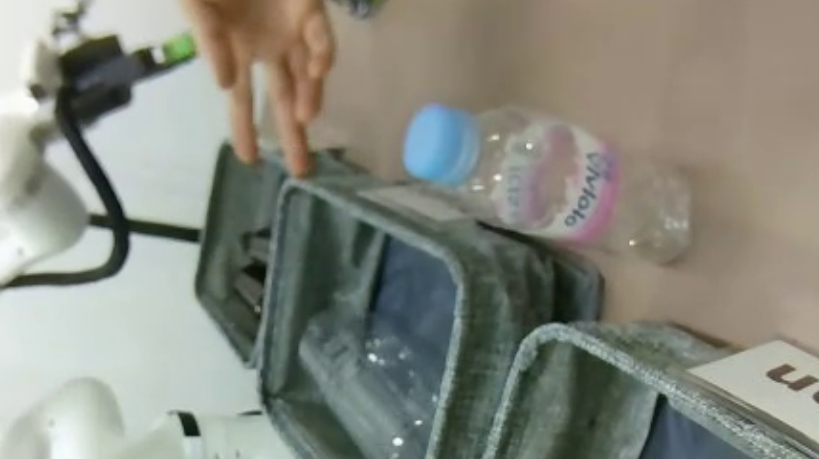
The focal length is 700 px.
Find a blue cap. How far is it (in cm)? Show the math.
Pixel: (444, 134)
Edge pixels: (432, 182), (451, 108)
Span in pixels = √((451 − 432)² + (182 − 108)²) = 76 px
Actual span ≈ 3.2 cm
Distance from the camera = focal length × actual span ÷ span in pixels = 700 × 3.2 ÷ 76 = 29.5 cm
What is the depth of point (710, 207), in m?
0.33
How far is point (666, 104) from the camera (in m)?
0.36
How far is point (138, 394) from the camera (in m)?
1.83
